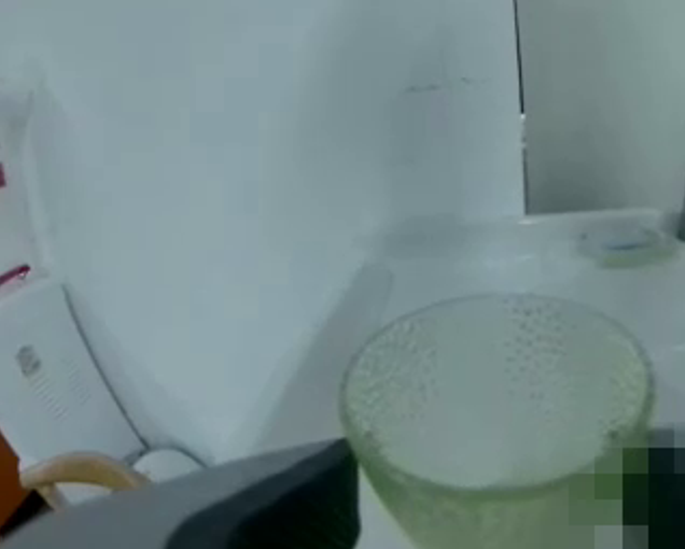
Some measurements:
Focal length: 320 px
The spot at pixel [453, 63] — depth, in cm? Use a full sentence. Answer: The picture puts the spot at pixel [453, 63] at a depth of 42.6 cm.
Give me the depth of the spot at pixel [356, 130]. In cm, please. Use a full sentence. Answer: The estimated depth of the spot at pixel [356, 130] from the camera is 49.3 cm.
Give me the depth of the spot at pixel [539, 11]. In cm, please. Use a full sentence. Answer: The spot at pixel [539, 11] sits 47.2 cm from the camera.
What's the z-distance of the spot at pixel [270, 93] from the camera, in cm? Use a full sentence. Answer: The spot at pixel [270, 93] lies at roughly 51.6 cm from the camera.
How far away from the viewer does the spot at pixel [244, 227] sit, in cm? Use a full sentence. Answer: From the look of it, the spot at pixel [244, 227] is 58.5 cm from the camera.
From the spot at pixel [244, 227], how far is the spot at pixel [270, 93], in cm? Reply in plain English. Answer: Straight-line distance, the spot at pixel [244, 227] to the spot at pixel [270, 93]: 22.0 cm.
